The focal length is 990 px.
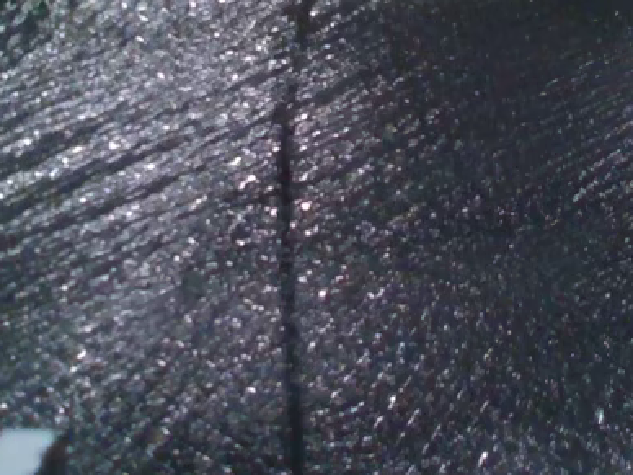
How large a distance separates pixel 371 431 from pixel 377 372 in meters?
0.02

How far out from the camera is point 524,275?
374 millimetres

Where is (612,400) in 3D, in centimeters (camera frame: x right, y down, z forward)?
(10.5, 5.8, 35.1)

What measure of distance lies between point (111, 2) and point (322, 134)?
0.11m

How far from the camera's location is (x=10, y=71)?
40.6 centimetres

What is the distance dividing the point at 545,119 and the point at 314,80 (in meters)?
0.10

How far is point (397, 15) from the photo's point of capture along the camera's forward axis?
435 millimetres

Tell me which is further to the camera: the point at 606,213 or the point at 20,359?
the point at 606,213

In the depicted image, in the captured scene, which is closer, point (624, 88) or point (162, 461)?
point (162, 461)

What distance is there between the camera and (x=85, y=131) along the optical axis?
39.5 centimetres

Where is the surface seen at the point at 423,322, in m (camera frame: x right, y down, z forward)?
(0.039, 0.031, 0.362)

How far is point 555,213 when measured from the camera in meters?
0.39

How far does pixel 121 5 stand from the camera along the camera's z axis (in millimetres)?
427

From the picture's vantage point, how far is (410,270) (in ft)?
1.22

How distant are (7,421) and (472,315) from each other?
163 mm

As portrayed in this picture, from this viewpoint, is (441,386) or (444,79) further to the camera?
(444,79)

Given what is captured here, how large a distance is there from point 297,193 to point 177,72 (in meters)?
0.08

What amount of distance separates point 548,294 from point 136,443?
0.513ft

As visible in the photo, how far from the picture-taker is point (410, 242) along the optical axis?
378 millimetres

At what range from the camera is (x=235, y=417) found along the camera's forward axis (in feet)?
1.13

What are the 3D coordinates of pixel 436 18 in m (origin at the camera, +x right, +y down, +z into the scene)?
(0.053, -0.097, 0.436)
